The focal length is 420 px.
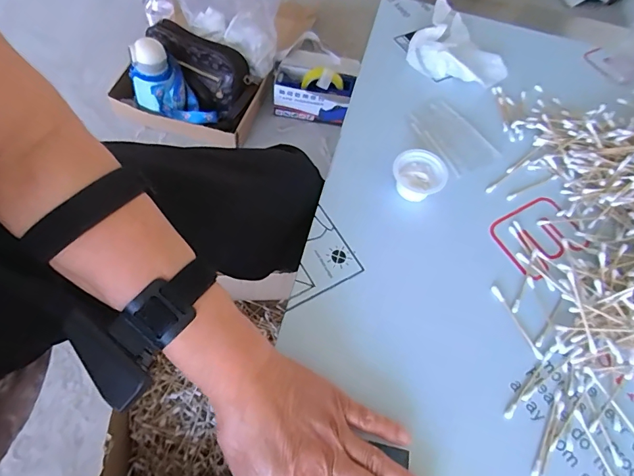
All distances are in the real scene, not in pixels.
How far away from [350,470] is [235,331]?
13.0 cm

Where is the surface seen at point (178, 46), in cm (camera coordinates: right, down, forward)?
(-31.5, -43.6, 94.5)

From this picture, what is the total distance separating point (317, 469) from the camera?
0.926 feet

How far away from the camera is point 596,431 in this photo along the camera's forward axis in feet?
1.11

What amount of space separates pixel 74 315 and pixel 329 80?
32.97 inches

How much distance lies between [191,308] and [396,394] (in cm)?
18.2

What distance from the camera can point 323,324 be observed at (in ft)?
1.19

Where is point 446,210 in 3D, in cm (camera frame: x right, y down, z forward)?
(13.3, -2.8, 42.7)

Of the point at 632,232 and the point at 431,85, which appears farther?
the point at 431,85

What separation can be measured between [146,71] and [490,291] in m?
0.83

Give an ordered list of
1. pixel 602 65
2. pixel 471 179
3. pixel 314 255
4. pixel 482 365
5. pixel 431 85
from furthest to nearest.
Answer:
pixel 602 65 > pixel 431 85 > pixel 471 179 > pixel 314 255 > pixel 482 365

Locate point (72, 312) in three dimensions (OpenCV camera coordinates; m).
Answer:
(-0.159, 0.049, 0.271)

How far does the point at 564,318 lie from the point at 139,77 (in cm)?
89.6

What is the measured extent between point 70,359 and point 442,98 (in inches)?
28.33

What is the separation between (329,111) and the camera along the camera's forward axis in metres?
1.04

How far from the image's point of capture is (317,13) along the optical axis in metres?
1.24

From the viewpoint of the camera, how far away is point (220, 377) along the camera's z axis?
27.3 cm

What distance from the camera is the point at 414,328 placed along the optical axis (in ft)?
1.20

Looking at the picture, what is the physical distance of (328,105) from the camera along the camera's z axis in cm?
102.9

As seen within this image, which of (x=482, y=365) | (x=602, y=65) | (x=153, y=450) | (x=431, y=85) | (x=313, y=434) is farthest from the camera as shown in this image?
(x=153, y=450)

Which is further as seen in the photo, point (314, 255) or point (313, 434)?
point (314, 255)

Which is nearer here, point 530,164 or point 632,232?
point 632,232

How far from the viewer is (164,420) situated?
635mm
